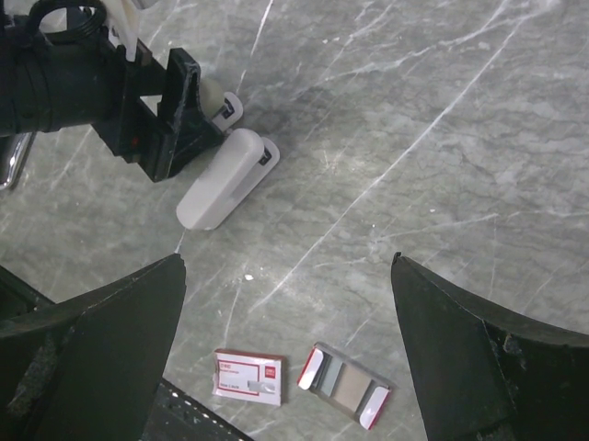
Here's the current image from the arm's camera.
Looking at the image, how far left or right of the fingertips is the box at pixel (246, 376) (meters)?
0.044 meters left
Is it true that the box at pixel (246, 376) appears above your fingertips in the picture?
no
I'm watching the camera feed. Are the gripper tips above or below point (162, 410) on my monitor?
above
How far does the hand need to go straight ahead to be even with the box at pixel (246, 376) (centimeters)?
approximately 1.5 centimeters
